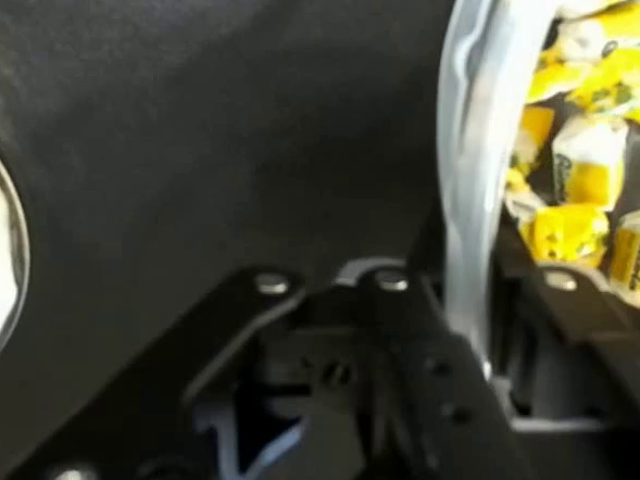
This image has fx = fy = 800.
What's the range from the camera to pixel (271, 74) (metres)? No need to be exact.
0.20 m
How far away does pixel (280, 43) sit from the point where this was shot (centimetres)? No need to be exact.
19 cm
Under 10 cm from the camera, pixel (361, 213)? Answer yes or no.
no
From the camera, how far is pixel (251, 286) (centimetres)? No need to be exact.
13 cm
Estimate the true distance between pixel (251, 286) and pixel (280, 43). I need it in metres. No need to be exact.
0.09 m
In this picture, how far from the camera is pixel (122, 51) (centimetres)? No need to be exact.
19 cm
